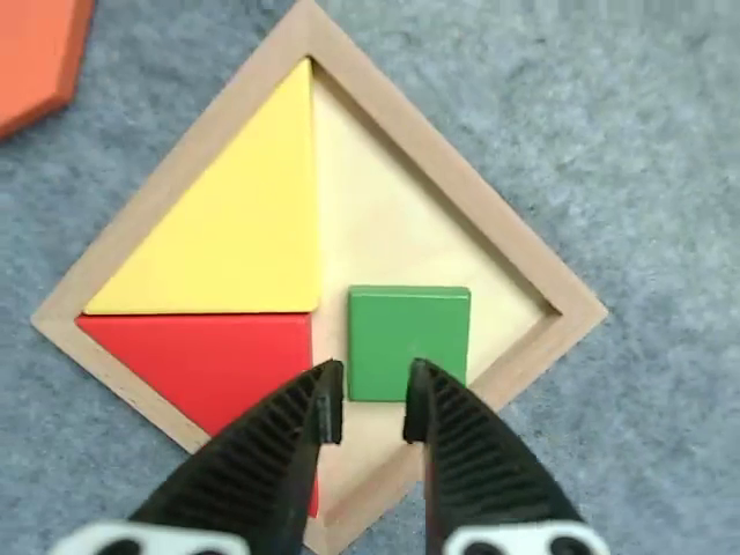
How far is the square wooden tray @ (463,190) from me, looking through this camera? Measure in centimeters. 14.4 cm
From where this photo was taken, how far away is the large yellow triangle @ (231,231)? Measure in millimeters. 146 mm
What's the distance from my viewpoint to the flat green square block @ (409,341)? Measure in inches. 6.0 in
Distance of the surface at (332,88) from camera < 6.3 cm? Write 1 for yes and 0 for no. 0
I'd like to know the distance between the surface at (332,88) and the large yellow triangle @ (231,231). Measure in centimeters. 4.8 cm
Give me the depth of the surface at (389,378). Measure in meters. 0.156 m
